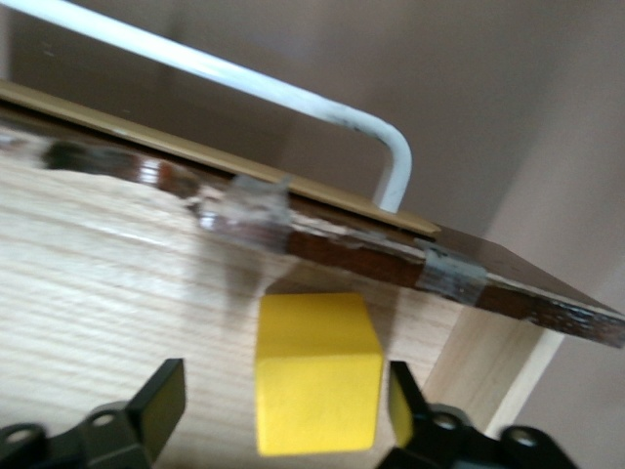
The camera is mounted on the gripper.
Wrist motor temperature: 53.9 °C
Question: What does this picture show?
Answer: A yellow block sits on a pale wood-grain surface between two black gripper fingers, near a worn dark brown edge with tape on it and a bent metal bar.

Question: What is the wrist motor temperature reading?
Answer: 53.9 °C

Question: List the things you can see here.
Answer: Yellow block, black gripper fingers, wood-grain surface, worn brown board edge, tape, metal bar

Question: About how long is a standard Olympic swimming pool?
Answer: 50 metres

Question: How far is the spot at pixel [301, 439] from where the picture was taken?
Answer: approx. 0.159 m

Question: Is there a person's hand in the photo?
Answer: No, there isn't.

